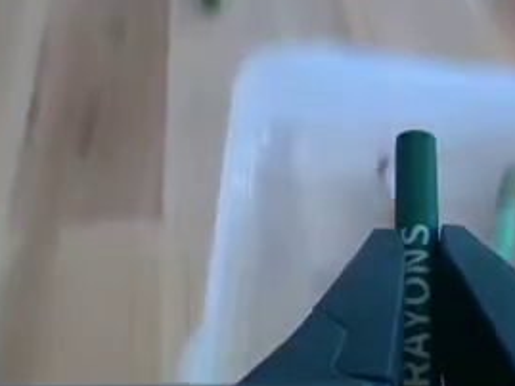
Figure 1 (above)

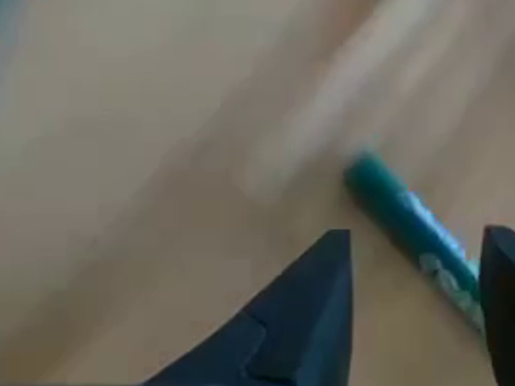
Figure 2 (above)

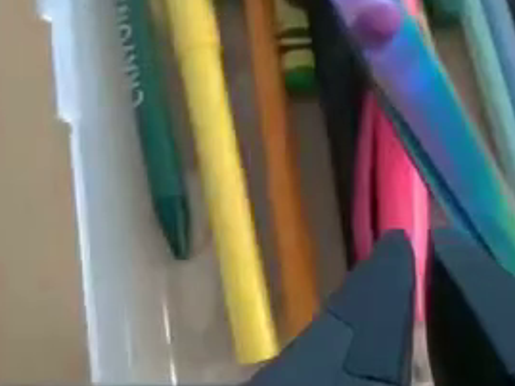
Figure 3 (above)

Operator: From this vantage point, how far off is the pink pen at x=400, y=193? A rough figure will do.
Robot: Around 13 centimetres.
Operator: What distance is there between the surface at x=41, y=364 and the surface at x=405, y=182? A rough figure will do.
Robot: Around 9 centimetres.
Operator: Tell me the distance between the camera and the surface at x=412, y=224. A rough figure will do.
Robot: Around 13 centimetres.
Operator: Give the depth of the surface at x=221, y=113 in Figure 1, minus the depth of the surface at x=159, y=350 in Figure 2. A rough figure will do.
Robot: 11 centimetres.
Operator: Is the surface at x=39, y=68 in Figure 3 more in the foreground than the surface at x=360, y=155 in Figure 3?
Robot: No.
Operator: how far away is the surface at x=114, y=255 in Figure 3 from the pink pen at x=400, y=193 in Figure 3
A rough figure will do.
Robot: Around 7 centimetres.
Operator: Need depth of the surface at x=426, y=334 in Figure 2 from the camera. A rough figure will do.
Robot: Around 12 centimetres.
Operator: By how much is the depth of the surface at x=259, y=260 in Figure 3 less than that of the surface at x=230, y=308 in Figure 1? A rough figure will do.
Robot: 5 centimetres.
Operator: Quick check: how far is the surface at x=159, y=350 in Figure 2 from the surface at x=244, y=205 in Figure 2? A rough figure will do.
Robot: Around 3 centimetres.
